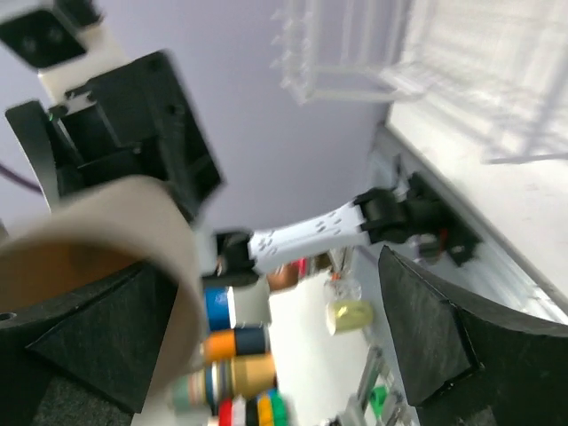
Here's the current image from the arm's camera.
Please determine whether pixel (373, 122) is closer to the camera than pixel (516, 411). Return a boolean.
False

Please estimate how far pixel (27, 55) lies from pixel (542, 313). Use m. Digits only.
0.568

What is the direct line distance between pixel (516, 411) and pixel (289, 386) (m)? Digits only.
2.482

